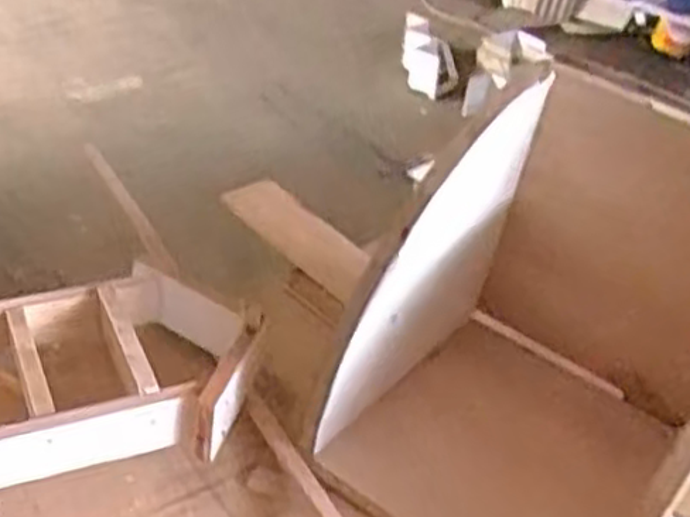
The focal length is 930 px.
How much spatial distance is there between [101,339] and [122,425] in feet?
0.486

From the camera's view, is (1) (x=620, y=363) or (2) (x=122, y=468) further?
(1) (x=620, y=363)

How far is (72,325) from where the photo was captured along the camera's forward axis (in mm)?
916

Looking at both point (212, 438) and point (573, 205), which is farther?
point (573, 205)

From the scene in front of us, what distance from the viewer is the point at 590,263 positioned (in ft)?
3.303

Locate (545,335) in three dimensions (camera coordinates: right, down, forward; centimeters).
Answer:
(21.9, 8.7, 106.2)

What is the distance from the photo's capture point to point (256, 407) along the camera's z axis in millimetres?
899

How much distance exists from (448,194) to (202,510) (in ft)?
1.168

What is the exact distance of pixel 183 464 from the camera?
82.7 cm

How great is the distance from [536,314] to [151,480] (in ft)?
1.553

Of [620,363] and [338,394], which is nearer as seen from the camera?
[338,394]

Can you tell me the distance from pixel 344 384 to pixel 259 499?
0.458 ft

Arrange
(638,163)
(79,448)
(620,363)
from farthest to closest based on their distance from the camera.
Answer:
(620,363), (638,163), (79,448)

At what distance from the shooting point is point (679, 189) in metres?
0.930

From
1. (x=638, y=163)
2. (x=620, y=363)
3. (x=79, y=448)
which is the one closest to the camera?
(x=79, y=448)

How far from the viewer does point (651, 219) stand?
96.1 centimetres

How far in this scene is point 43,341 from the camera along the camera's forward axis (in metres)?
0.912

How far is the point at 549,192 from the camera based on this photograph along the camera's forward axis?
982 millimetres

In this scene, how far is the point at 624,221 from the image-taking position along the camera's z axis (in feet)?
3.185

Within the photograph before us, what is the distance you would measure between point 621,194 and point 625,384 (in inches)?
8.63

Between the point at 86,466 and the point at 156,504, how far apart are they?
0.232 feet

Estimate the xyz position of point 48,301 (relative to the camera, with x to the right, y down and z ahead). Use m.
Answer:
(-0.303, 0.044, 0.920)

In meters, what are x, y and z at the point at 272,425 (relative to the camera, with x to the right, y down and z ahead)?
(-0.072, 0.165, 0.901)
